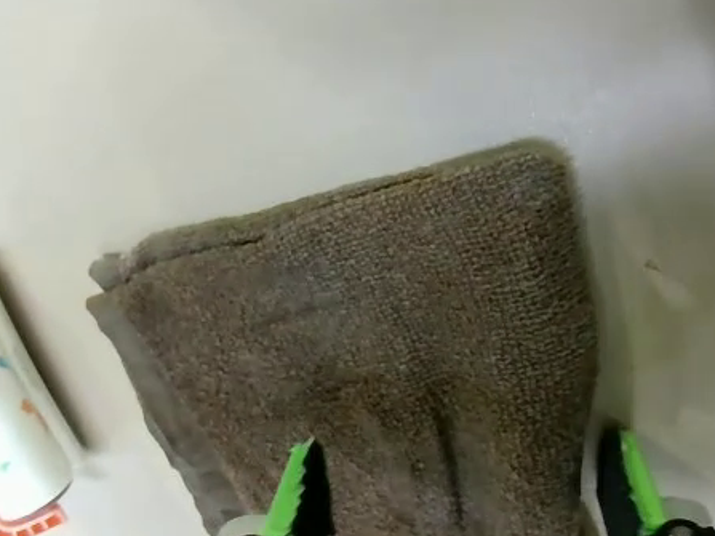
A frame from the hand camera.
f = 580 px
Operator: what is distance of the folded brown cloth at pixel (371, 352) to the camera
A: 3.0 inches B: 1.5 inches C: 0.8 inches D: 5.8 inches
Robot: D
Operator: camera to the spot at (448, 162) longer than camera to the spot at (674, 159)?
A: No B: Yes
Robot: B
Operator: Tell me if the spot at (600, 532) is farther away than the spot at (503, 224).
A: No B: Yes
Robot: B
